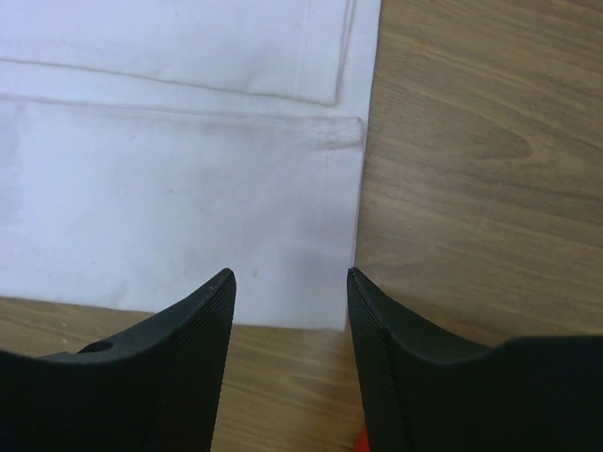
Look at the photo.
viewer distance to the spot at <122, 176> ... 19.7cm
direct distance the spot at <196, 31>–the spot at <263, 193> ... 8.6cm
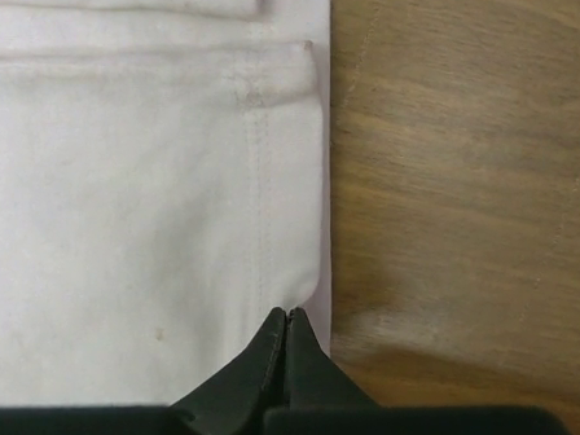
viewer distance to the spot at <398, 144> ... 14.4cm
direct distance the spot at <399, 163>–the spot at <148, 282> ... 8.4cm
